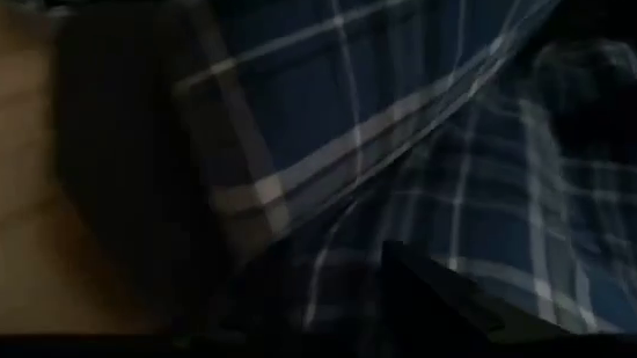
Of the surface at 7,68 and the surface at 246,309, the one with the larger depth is the surface at 7,68.
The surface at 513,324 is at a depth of 6 centimetres.
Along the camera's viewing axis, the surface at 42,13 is 15 centimetres out.
